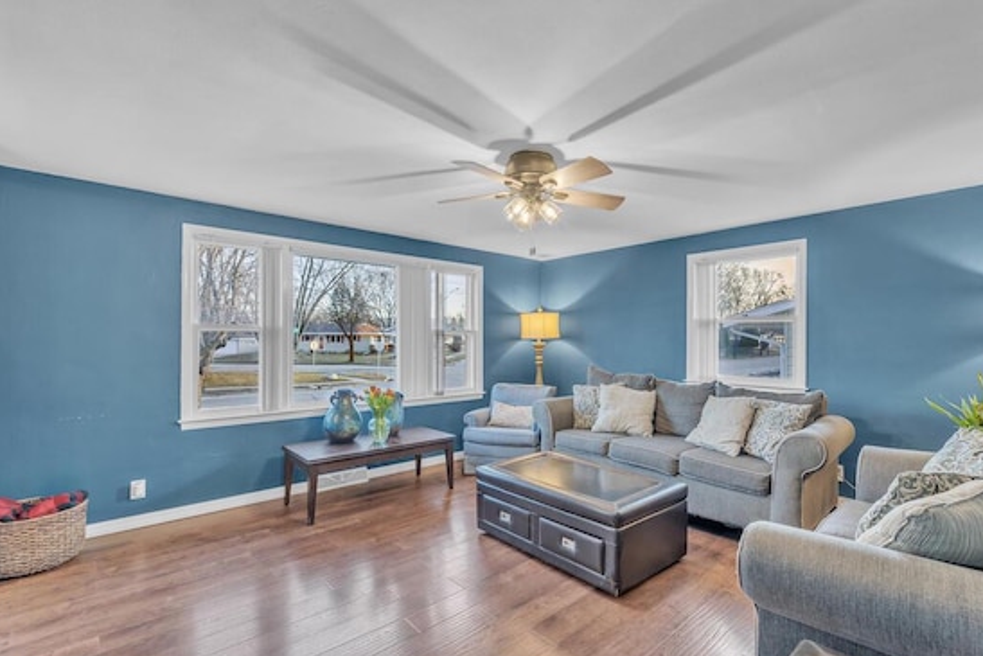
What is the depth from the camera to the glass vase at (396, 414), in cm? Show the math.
Opposite edges: (397, 391), (396, 436)
Real size across the view ~ 38.7 cm
Size in pixels = sqrt((397 - 396)**2 + (436 - 391)**2) = 45 px
Focal length ~ 480 px
Distance = focal length * real size / size in pixels = 480 * 38.7 / 45 = 412.8 cm
